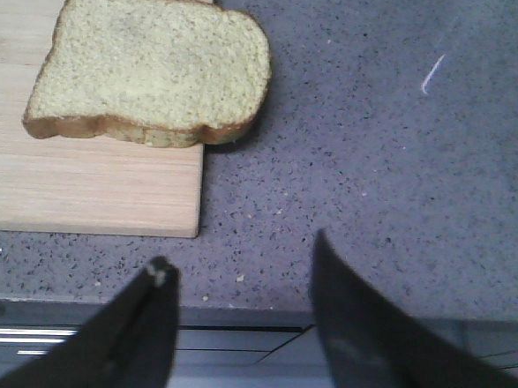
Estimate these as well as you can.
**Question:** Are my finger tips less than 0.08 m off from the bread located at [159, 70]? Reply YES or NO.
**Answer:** NO

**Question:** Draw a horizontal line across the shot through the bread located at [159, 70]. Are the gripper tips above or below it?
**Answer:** below

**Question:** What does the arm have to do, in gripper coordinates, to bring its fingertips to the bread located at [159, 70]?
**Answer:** left by 0.052 m, up by 0.031 m, forward by 0.181 m

